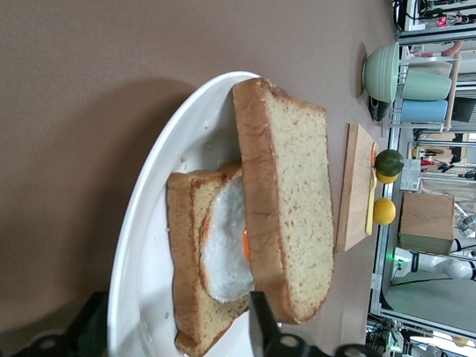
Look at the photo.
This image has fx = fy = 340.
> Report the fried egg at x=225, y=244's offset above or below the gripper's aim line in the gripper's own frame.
up 2.1 cm
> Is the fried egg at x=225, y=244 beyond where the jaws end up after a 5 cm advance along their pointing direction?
no
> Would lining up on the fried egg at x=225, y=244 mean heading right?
yes
